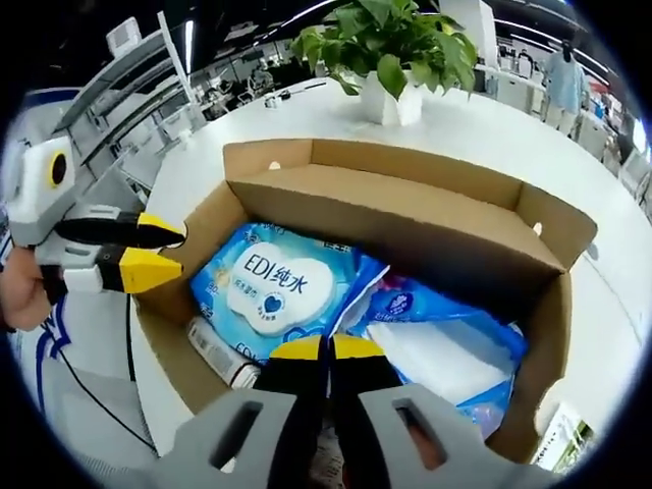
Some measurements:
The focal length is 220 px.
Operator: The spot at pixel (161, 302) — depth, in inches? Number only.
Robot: 6.0
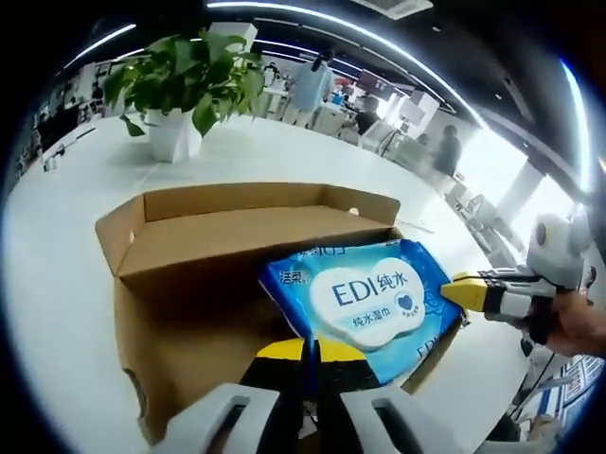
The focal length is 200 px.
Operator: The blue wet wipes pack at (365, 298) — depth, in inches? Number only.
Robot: 5.5
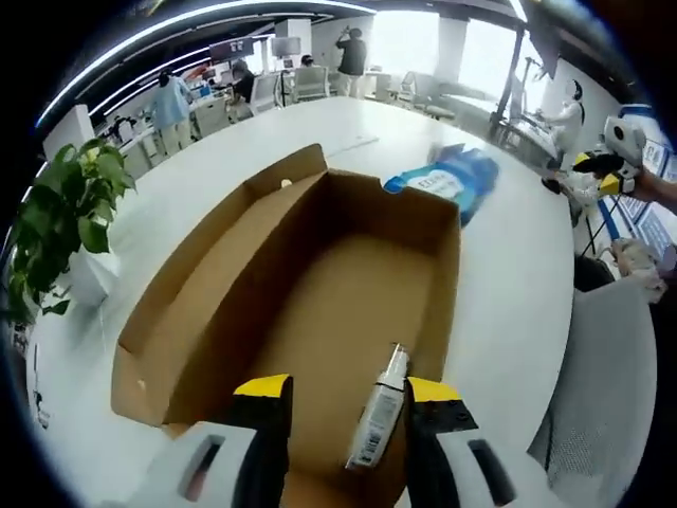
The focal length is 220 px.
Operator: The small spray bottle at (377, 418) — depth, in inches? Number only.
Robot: 5.9
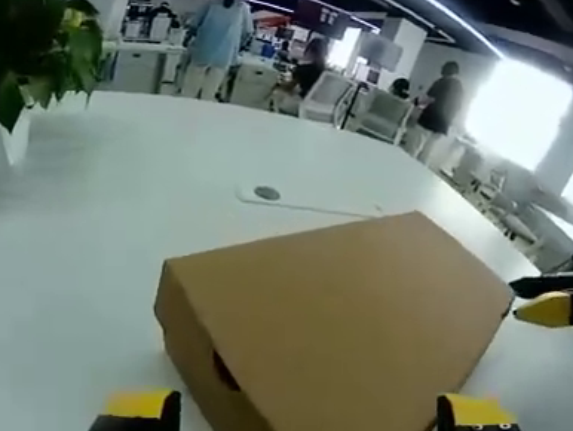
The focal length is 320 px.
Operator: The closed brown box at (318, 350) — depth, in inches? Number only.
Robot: 5.7
